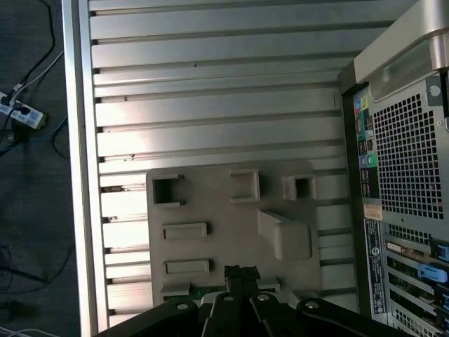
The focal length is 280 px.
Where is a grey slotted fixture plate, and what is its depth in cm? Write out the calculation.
Location: (223, 206)
Edges: (149, 236), (316, 225)
Size in pixels = sqrt((316 - 149)**2 + (236 - 225)**2) = 167 px
Real size ~ 21.6 cm
Depth = focal length * real size / size in pixels = 280 * 21.6 / 167 = 36.2 cm
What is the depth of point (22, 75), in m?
1.19
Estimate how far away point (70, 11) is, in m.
0.37
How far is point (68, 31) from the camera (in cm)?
37.0
